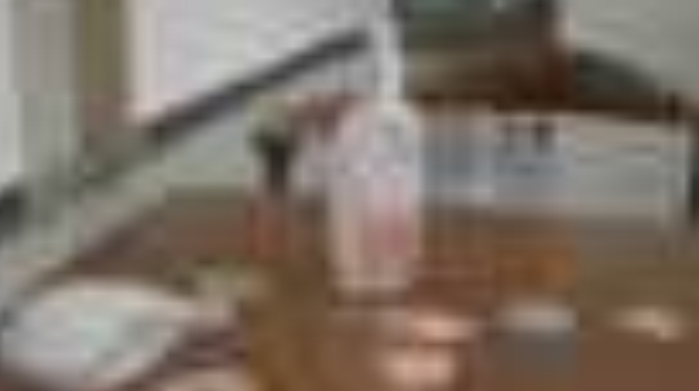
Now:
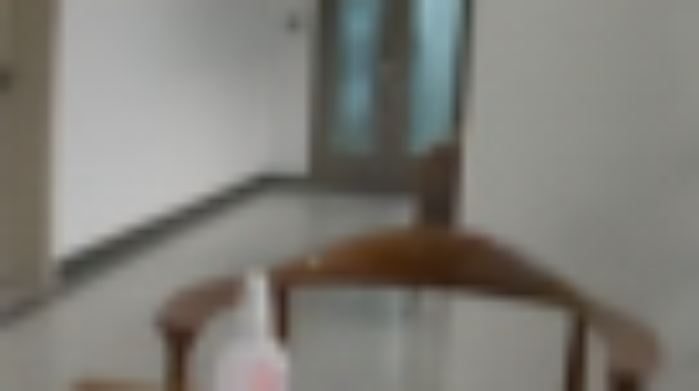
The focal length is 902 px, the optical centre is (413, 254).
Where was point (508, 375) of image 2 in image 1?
[617, 213]
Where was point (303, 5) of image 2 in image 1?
out of view
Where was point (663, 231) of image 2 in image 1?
out of view
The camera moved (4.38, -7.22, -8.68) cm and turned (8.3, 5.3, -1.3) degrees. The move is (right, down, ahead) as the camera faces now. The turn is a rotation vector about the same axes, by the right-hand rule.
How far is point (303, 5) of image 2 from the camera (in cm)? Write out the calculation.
Same point in image 1: out of view, so can't triangulate
Estimated depth ≈ 757.7 cm
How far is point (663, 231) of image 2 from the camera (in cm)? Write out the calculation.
Same point in image 1: out of view, so can't triangulate
Estimated depth ≈ 168.1 cm
